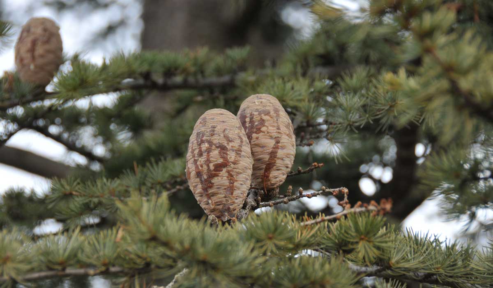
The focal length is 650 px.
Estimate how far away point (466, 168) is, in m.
0.823
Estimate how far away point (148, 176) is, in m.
0.720
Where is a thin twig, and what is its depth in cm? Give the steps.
Location: (356, 209)
Opposite edges: (301, 223), (391, 203)
Apparent size = √((391 - 301)² + (223 - 203)²) = 92 px
Real size ≈ 7.5 cm
Distance from the camera = focal length · real size / apparent size = 650 · 7.5 / 92 = 53.0 cm
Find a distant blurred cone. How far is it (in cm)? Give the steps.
Location: (39, 51)
Opposite edges: (35, 84), (42, 17)
Apparent size = √((42 - 35)² + (84 - 17)²) = 67 px
Real size ≈ 8.0 cm
Distance from the camera = focal length · real size / apparent size = 650 · 8.0 / 67 = 77.6 cm
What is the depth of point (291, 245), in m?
0.480
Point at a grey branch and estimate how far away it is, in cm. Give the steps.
Location: (302, 196)
Opposite edges: (258, 205), (347, 189)
Apparent size = √((347 - 258)² + (205 - 189)²) = 90 px
Real size ≈ 7.4 cm
Distance from the camera = focal length · real size / apparent size = 650 · 7.4 / 90 = 53.4 cm
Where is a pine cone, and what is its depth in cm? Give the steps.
Location: (219, 163)
Opposite edges: (216, 109), (222, 219)
Apparent size = √((222 - 216)² + (219 - 109)²) = 110 px
Real size ≈ 9.0 cm
Distance from the camera = focal length · real size / apparent size = 650 · 9.0 / 110 = 53.2 cm
